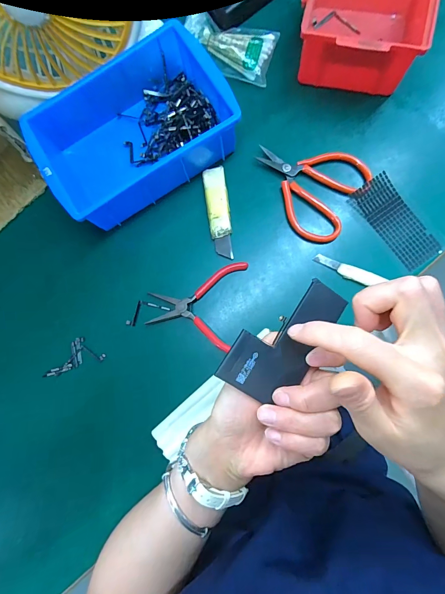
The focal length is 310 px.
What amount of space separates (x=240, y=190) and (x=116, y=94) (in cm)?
17.9

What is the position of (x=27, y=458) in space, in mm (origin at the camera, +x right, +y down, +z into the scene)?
(-236, 195, 376)

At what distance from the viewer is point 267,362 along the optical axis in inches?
8.69

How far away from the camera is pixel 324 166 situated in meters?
0.36

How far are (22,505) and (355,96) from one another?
0.62m

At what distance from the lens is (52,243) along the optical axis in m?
0.38

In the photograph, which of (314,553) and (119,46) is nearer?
(314,553)

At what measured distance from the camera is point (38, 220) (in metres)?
0.38

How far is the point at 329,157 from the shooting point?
0.34 m

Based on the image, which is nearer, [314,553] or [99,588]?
[314,553]

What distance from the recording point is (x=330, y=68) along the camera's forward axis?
34.4 centimetres

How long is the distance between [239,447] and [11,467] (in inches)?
12.65

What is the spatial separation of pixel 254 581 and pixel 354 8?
578 mm

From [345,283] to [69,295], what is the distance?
1.034 ft

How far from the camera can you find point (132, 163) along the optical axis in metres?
0.36

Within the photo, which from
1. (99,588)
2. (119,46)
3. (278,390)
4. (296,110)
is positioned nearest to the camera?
(278,390)

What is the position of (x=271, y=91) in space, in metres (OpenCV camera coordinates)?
(0.057, -0.241, 0.365)

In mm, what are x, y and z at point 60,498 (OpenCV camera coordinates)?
(-187, 232, 359)

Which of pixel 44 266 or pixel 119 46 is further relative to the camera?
pixel 44 266

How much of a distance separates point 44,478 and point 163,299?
25.6 centimetres

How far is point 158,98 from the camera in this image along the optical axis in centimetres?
37.2

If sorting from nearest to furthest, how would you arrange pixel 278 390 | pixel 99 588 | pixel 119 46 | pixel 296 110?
pixel 278 390 → pixel 99 588 → pixel 119 46 → pixel 296 110

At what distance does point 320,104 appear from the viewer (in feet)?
1.20
